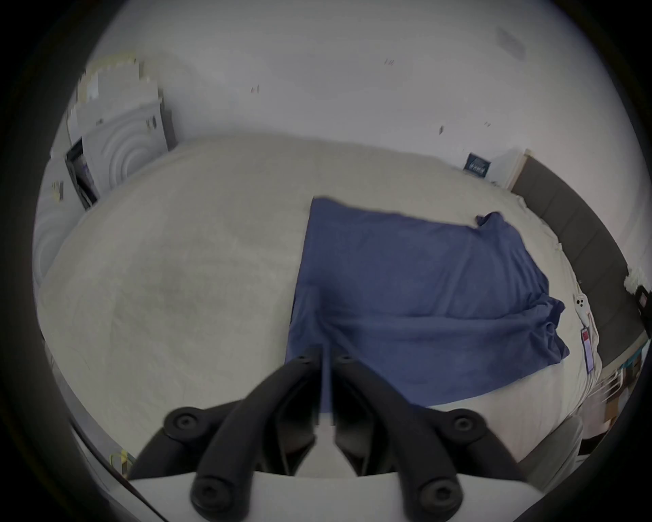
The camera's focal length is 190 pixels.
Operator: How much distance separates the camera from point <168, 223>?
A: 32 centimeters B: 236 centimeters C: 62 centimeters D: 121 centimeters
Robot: A
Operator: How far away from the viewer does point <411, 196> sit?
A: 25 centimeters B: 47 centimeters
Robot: B
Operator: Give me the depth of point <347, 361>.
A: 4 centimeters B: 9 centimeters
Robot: B
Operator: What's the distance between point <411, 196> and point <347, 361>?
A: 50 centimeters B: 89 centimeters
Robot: A
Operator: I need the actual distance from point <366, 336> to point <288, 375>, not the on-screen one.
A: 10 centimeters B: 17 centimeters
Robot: B
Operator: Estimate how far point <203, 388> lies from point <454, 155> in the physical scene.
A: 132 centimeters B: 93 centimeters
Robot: A
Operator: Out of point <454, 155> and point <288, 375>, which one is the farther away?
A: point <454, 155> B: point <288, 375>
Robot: A
